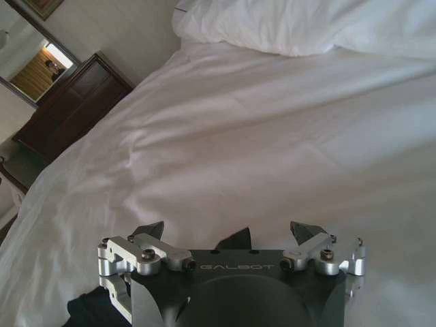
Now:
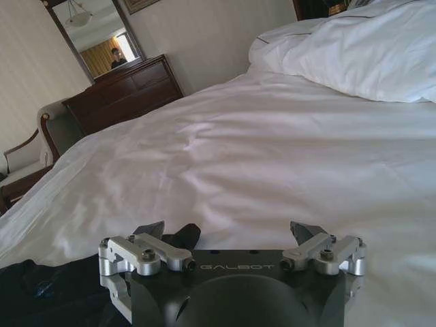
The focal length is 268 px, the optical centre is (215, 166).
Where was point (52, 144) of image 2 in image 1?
[19, 183]
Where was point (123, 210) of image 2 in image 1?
[73, 265]
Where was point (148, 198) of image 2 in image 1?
[95, 242]
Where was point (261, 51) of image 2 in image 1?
[181, 23]
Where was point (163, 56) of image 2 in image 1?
[95, 55]
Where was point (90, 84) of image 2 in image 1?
[34, 110]
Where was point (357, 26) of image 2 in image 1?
out of view
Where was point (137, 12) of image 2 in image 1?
[51, 16]
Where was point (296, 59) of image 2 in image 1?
[212, 26]
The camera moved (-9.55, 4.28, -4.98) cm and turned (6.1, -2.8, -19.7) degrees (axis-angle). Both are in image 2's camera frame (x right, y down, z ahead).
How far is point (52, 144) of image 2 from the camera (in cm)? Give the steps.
In image 1: (19, 183)
Lens distortion: small
Without the rotation = (19, 183) rotated by (-6.1, 2.8, 19.7) degrees = (39, 147)
Parallax in x = 39 − 52 = -13 px
Pixels from centre = 39 − 215 = -176 px
Depth = (focal length × move right − pixels from centre × move ahead) / parallax = (268 × (-9.55) − (-176) × (-4.98)) / (-13) = (-2559.4 − 876.48) / (-13) = -3435.88 / (-13) = 264.3 cm
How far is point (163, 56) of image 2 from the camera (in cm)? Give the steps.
In image 1: (95, 55)
Lens distortion: small
Without the rotation = (95, 55) rotated by (-6.1, 2.8, 19.7) degrees = (152, 59)
Parallax in x = 152 − 163 = -11 px
Pixels from centre = 152 − 215 = -63 px
Depth = (focal length × move right − pixels from centre × move ahead) / parallax = (268 × (-9.55) − (-63) × (-4.98)) / (-11) = (-2559.4 − 313.74) / (-11) = -2873.14 / (-11) = 261.2 cm
